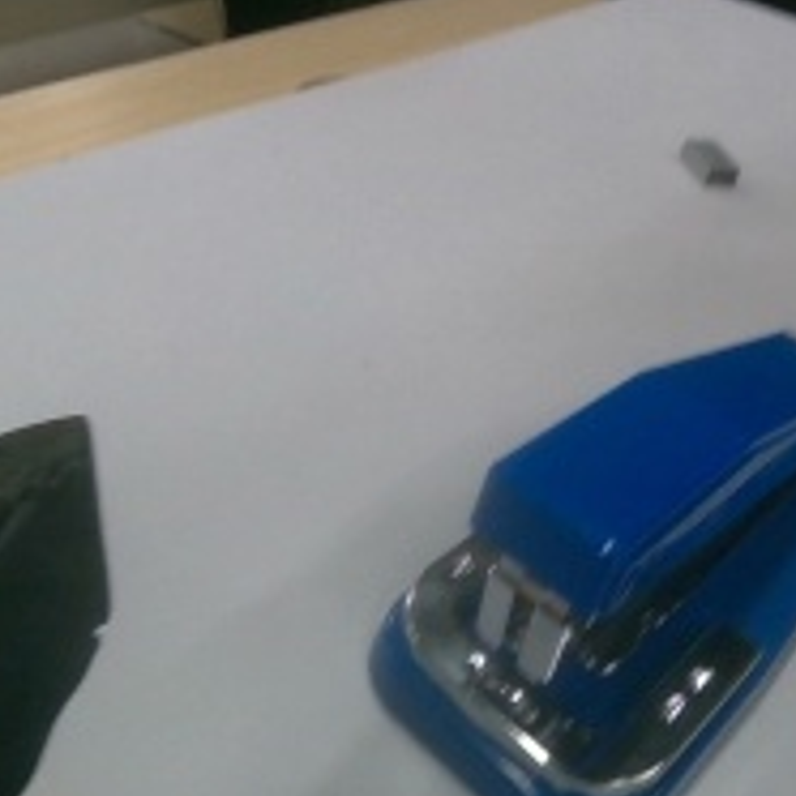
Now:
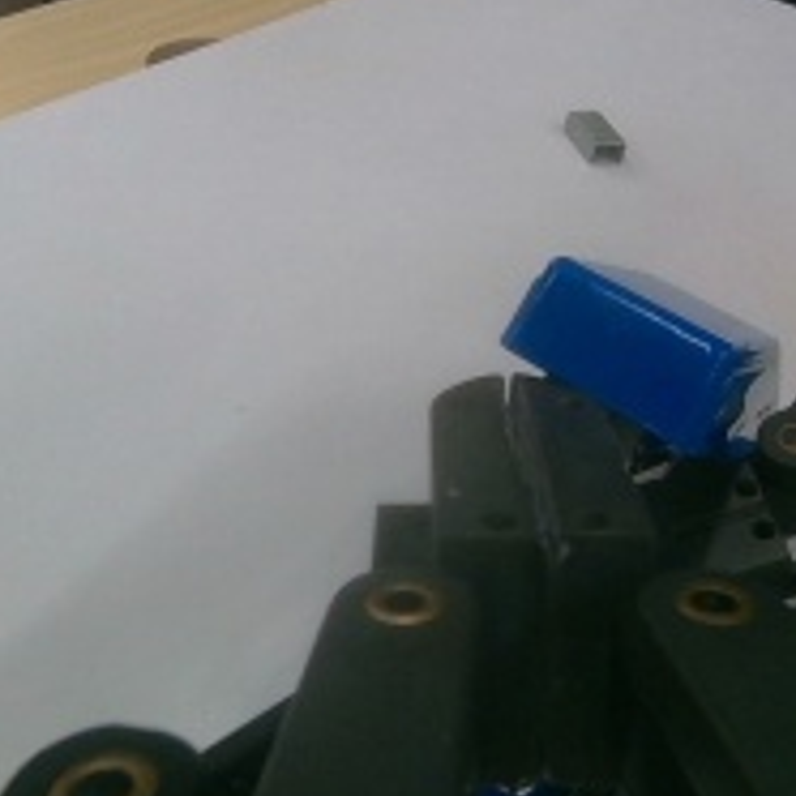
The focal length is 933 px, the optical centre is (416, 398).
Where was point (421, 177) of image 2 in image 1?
[539, 190]
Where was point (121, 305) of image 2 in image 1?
[260, 278]
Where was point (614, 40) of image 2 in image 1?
[733, 84]
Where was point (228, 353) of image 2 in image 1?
[353, 322]
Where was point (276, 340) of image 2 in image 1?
[396, 314]
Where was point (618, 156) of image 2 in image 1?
[731, 180]
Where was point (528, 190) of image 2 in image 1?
[641, 205]
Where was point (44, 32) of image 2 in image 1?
[205, 67]
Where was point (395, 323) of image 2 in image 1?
[508, 307]
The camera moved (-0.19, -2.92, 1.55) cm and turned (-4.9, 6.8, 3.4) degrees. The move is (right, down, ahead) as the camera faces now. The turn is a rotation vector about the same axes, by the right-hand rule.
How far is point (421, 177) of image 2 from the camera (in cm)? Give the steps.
In image 1: (539, 190)
Lens distortion: small
Corrected for the turn = (539, 190) rotated by (4.9, -6.8, -3.4) degrees = (414, 103)
Disparity in y = 103 − 177 = -74 px
Pixels from centre = 103 − 398 = -295 px
Depth = (focal length × move down − pixels from centre × move ahead) ÷ disparity = (933 × (-2.92) − (-295) × 1.55) ÷ (-74) = (-2724.36 − (-457.25)) ÷ (-74) = -2267.11 ÷ (-74) = 30.6 cm
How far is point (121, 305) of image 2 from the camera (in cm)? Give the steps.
In image 1: (260, 278)
Lens distortion: small
Corrected for the turn = (260, 278) rotated by (4.9, -6.8, -3.4) degrees = (130, 204)
Disparity in y = 204 − 305 = -101 px
Pixels from centre = 204 − 398 = -194 px
Depth = (focal length × move down − pixels from centre × move ahead) ÷ disparity = (933 × (-2.92) − (-194) × 1.55) ÷ (-101) = (-2724.36 − (-300.7)) ÷ (-101) = -2423.66 ÷ (-101) = 24.0 cm
